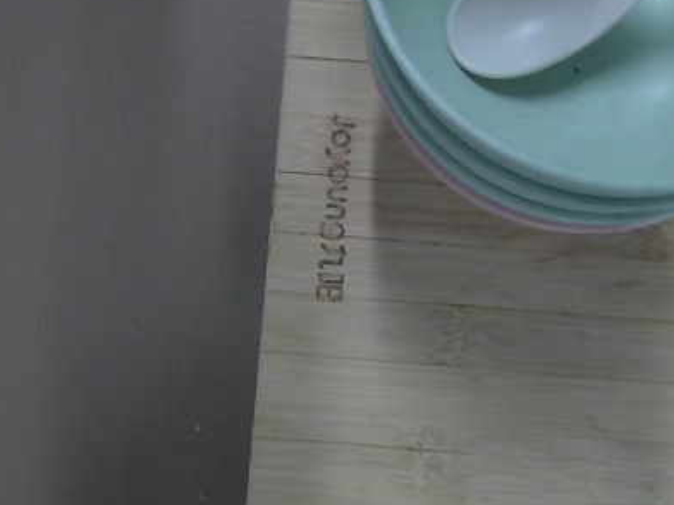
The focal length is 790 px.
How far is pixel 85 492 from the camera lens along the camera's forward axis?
0.316 m

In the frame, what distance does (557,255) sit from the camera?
29.1 cm

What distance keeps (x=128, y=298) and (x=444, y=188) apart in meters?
0.131

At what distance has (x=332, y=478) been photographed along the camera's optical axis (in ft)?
0.962

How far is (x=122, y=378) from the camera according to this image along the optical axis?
1.043 feet

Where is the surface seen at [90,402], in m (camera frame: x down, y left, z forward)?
(0.058, 0.095, 0.318)

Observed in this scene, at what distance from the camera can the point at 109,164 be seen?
32.4 centimetres

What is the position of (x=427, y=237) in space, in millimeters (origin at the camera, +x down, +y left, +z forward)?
(-5, -34, 295)

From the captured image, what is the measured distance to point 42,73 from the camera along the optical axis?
0.329 metres

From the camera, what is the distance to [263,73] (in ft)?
1.052

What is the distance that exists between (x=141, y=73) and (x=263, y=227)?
0.266 feet

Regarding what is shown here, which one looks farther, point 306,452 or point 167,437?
point 167,437

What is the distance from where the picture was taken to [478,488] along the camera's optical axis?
289mm

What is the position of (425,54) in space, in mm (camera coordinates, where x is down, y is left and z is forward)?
(-58, -26, 229)

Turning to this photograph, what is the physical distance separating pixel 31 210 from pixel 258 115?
98 mm

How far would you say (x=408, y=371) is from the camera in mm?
293

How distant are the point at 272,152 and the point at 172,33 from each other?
0.065 metres

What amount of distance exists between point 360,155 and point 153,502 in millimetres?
154

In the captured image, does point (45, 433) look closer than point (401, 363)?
No

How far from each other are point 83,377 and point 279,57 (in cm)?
14.8
